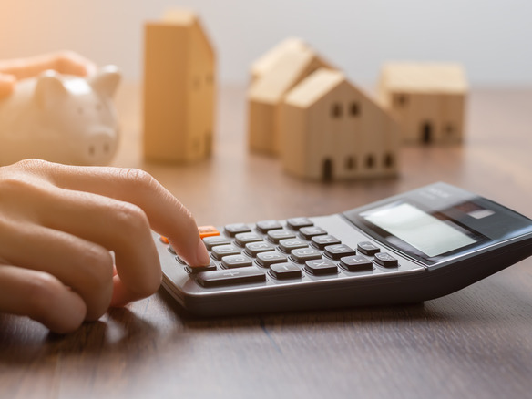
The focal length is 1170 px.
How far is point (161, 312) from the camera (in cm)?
47.9
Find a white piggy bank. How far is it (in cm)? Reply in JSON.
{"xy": [57, 119], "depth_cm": 69.6}
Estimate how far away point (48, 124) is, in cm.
69.8
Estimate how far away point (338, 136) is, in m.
0.810
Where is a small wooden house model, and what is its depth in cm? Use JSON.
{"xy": [179, 88], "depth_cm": 83.8}
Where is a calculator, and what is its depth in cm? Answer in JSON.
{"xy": [352, 256], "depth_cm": 49.7}
